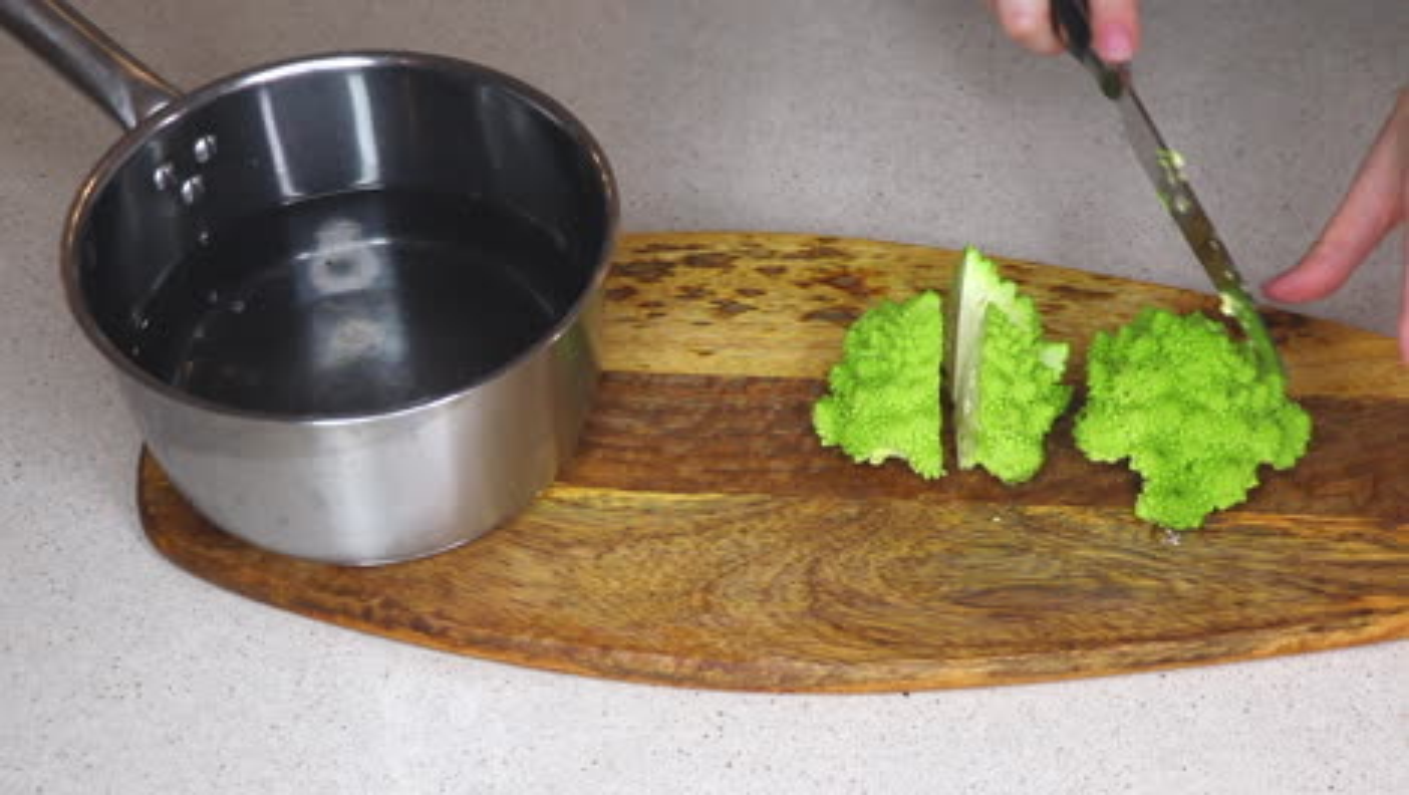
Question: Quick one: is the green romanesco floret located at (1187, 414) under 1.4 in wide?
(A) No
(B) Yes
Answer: (A) No

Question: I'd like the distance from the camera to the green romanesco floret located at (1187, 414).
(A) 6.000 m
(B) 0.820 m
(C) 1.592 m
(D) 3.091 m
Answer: (B) 0.820 m

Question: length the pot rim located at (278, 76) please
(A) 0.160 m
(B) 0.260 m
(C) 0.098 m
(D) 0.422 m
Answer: (A) 0.160 m

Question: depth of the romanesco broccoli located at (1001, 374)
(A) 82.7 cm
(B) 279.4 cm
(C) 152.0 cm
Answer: (A) 82.7 cm

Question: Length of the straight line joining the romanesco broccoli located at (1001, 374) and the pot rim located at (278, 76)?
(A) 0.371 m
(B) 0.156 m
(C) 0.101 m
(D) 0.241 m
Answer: (D) 0.241 m

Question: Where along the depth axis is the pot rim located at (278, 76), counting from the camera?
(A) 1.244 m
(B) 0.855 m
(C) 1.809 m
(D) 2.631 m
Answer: (B) 0.855 m

